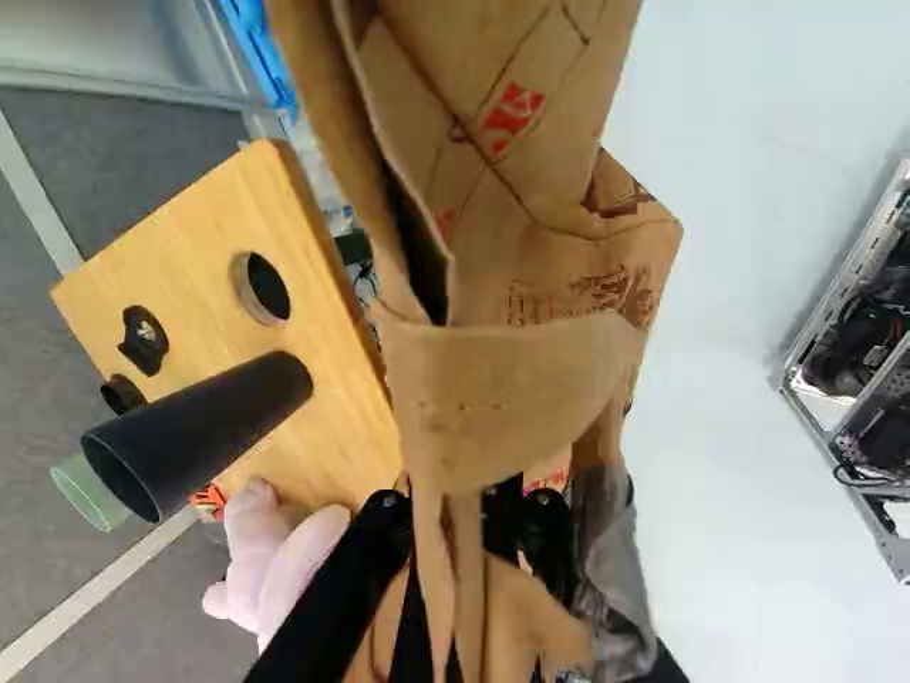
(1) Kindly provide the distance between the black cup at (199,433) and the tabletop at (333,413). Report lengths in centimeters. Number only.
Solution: 13
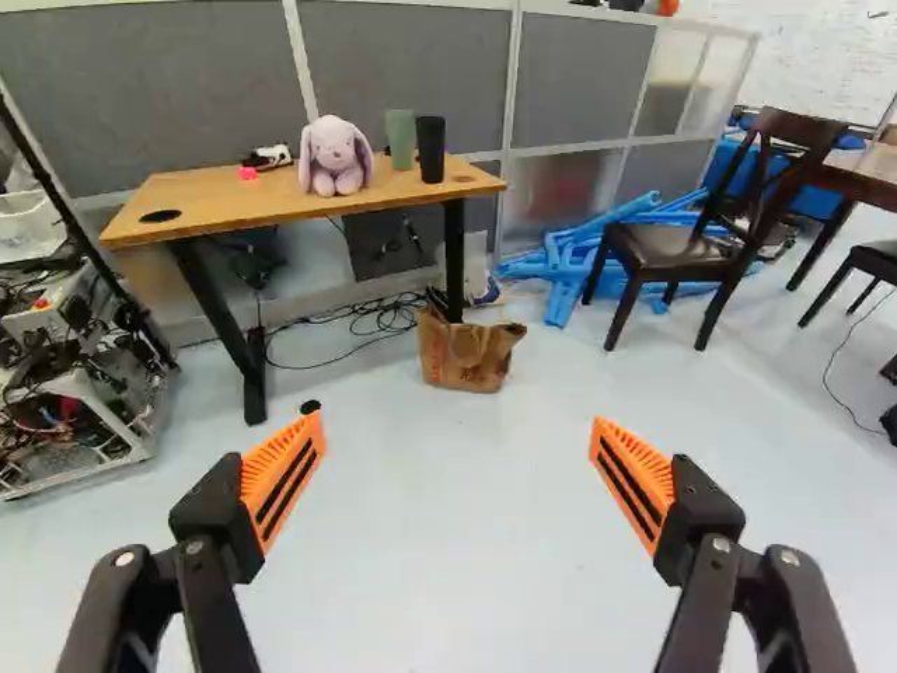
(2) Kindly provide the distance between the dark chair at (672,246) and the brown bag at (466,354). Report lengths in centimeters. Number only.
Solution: 97
